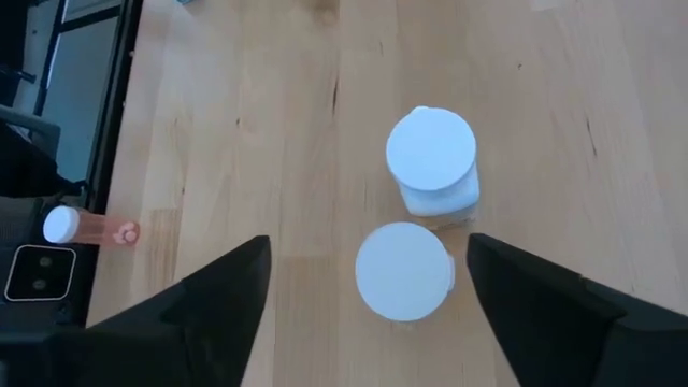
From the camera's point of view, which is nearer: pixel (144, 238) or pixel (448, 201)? Pixel (448, 201), I think.
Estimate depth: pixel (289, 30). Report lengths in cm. The depth is 30.4 centimeters.
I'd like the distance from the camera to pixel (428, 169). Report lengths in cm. Around 14.9 centimeters.
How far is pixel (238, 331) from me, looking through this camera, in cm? 7.9 centimeters.
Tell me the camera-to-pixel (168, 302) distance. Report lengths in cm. Pixel (168, 302) sits about 6.4 centimeters away.
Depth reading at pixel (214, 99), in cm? 31.4 centimeters or so.
